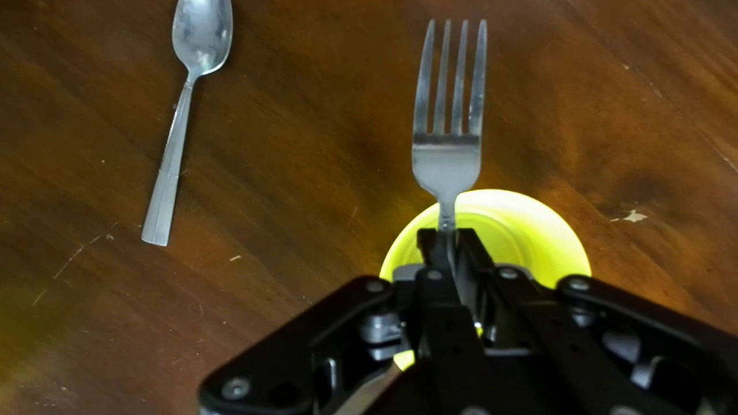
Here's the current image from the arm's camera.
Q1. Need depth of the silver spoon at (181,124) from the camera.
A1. Its depth is about 0.251 m.

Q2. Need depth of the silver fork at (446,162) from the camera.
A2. Its depth is about 0.169 m.

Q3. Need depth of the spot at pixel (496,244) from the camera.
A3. Its depth is about 0.276 m.

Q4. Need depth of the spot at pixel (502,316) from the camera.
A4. Its depth is about 0.115 m.

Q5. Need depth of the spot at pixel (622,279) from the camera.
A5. Its depth is about 0.286 m.

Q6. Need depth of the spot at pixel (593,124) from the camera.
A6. Its depth is about 0.272 m.

